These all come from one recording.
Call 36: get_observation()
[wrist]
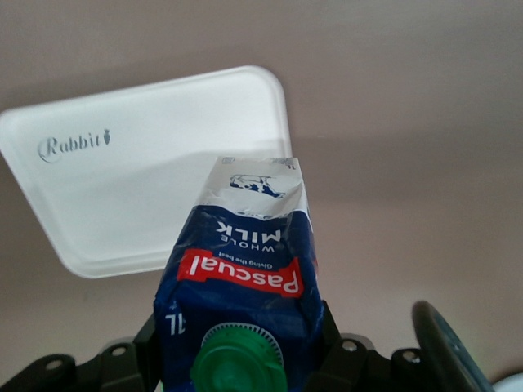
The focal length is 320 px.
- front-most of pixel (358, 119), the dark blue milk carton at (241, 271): dark blue milk carton at (241, 271)
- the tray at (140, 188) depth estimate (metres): 0.36
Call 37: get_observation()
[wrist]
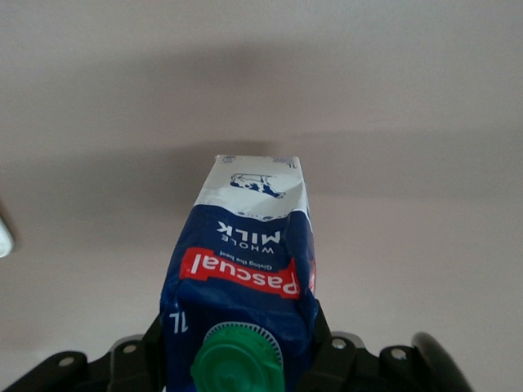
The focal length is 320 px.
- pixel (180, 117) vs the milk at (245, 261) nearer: milk at (245, 261)
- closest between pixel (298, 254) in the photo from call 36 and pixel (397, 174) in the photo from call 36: pixel (298, 254) in the photo from call 36
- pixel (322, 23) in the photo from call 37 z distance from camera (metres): 0.30
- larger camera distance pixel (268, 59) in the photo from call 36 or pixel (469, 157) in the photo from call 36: pixel (469, 157) in the photo from call 36
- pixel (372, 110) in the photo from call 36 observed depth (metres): 0.33
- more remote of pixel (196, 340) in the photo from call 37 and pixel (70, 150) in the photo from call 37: pixel (70, 150) in the photo from call 37
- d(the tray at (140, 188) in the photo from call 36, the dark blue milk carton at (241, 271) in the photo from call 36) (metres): 0.27
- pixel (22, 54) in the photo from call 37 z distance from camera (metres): 0.34
